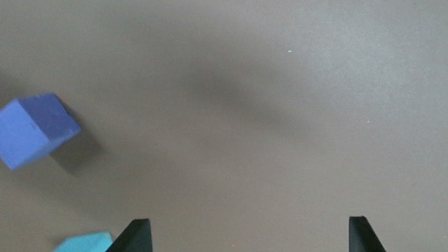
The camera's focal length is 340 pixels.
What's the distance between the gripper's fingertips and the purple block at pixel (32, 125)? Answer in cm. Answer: 32.3
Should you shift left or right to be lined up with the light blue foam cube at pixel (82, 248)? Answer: left
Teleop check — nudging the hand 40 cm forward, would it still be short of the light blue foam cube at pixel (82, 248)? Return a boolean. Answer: False
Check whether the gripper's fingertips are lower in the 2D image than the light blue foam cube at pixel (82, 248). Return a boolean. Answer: False
